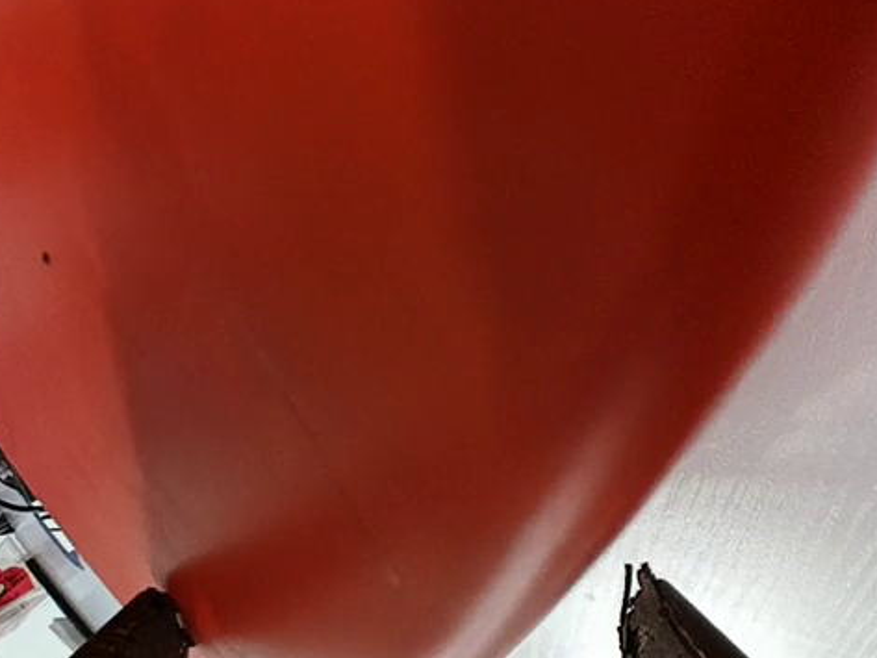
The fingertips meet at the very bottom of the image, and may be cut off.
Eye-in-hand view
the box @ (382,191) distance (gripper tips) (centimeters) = 7
